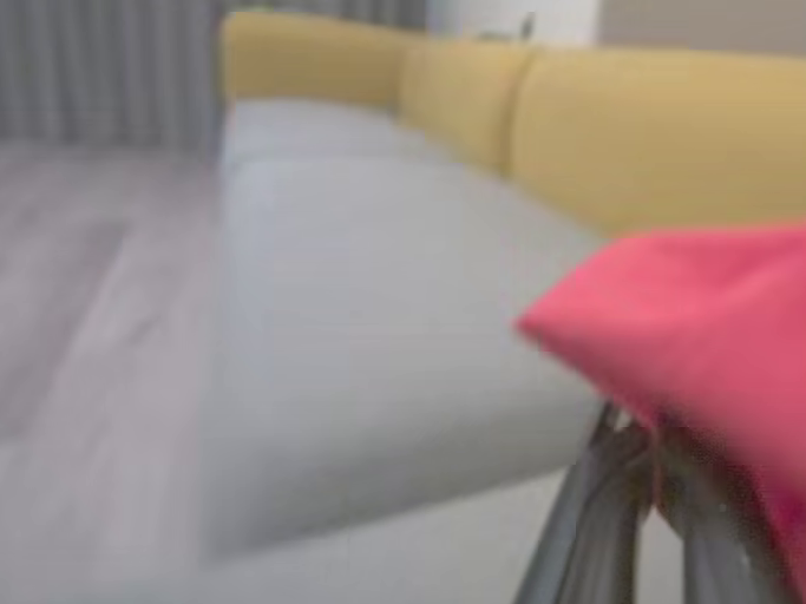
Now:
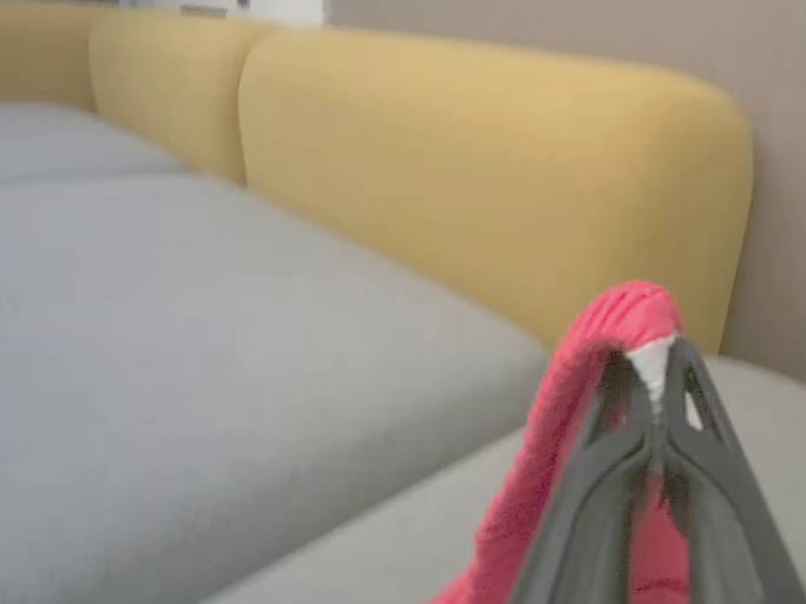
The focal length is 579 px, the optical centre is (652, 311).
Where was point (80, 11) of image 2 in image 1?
[400, 35]
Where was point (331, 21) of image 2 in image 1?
[600, 42]
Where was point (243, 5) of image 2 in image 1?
[526, 35]
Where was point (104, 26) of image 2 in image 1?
[416, 48]
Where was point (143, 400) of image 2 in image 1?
[424, 320]
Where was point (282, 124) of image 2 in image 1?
[550, 126]
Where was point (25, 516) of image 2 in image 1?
[317, 393]
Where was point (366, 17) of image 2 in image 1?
[633, 36]
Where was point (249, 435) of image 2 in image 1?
[509, 368]
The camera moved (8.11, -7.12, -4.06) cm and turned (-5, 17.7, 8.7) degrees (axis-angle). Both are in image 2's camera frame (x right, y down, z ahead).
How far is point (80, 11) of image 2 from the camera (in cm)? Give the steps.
Same point in image 1: (400, 35)
Lens distortion: too large to triangulate
Depth by eye ≈ 183.5 cm
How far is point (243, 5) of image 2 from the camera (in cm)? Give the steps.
Same point in image 1: (526, 35)
Lens distortion: too large to triangulate
Depth by eye ≈ 178.9 cm
